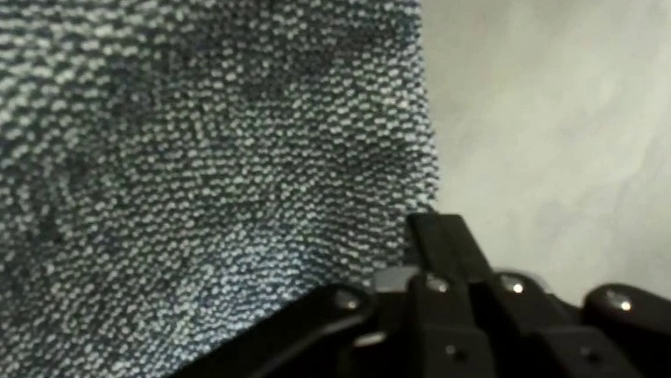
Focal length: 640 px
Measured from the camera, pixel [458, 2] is 22.3 centimeters away.
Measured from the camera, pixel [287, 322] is 11.4 centimeters away.
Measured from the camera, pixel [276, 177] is 17.9 centimeters away.
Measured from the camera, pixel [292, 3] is 15.6 centimeters away.
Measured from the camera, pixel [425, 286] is 12.7 centimeters away.
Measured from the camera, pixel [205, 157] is 16.4 centimeters away.
